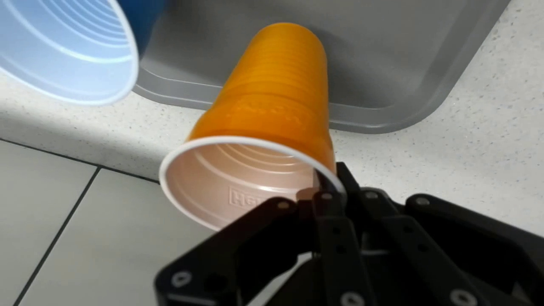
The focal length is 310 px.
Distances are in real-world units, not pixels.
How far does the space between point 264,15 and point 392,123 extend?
153 millimetres

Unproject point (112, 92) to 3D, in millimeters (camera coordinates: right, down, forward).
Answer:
(-86, -30, 164)

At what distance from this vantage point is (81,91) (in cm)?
17.1

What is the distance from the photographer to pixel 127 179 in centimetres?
43.2

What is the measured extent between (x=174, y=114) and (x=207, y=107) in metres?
0.055

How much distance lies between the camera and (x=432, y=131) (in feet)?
1.043

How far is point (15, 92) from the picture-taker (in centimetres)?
34.2

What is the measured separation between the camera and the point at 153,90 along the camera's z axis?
0.299 metres

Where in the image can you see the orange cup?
[280, 93]

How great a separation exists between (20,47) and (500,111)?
0.369 metres

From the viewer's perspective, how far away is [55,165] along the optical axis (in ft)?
1.350

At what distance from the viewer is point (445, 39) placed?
0.241 meters

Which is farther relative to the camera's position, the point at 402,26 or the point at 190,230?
the point at 190,230

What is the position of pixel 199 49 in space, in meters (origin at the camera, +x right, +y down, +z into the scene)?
(-0.066, -0.088, 0.273)

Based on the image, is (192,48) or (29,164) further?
(29,164)

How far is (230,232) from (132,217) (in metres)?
0.353

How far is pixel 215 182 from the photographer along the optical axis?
18.9 cm

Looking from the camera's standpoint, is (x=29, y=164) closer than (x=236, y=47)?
No
